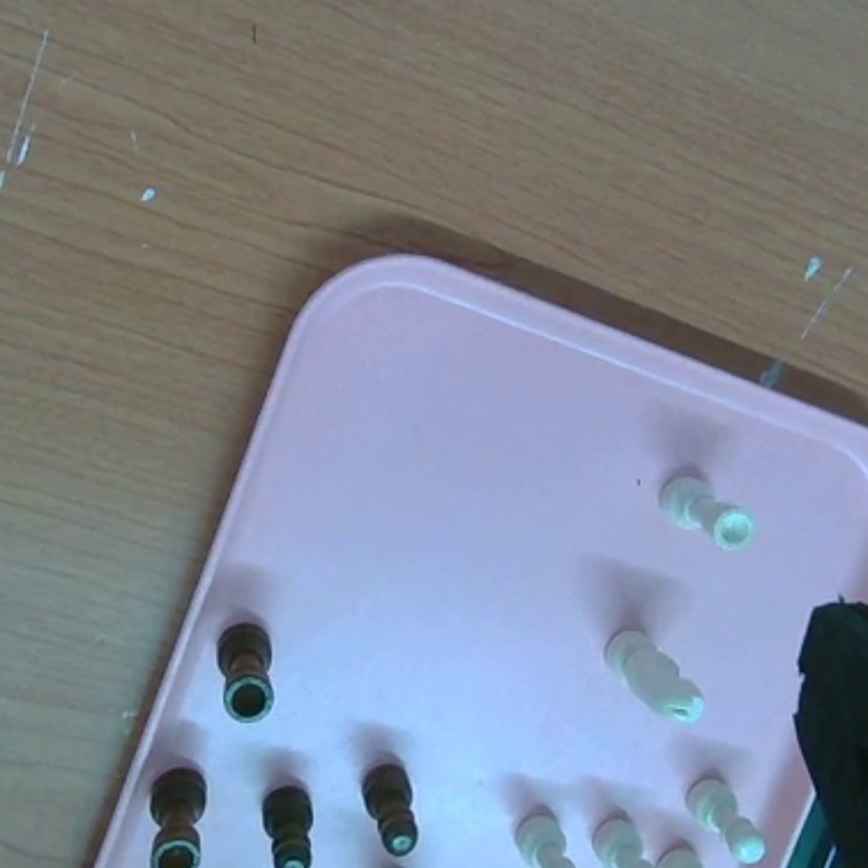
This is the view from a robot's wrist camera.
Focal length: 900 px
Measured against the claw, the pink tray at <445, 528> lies right.
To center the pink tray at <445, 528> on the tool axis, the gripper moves 1.9 cm to the right and 10.1 cm down.
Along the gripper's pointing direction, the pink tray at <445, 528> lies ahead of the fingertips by 15.8 cm.
